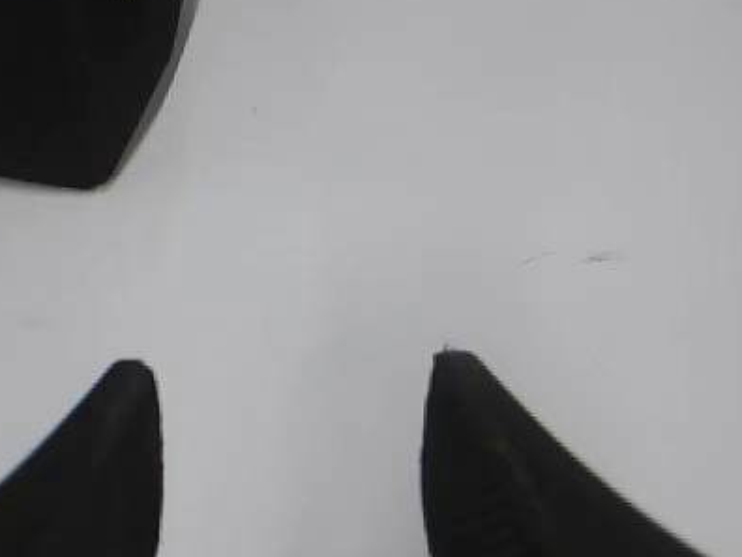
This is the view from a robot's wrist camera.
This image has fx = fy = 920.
<question>Along the line the hand is pointing, how far ahead of the fingertips does the black bag near (12,51) lie? Answer in a sentence.</question>
<answer>The gripper's remaining advance to be level with the black bag near (12,51) is 26.5 cm.</answer>
<question>If I wanted my jaws lined up with the black bag near (12,51), how far would I slide sideways? Answer in a sentence.</question>
<answer>The sideways correction needed to align the end effector with the black bag near (12,51) is 10.7 cm to the left.</answer>
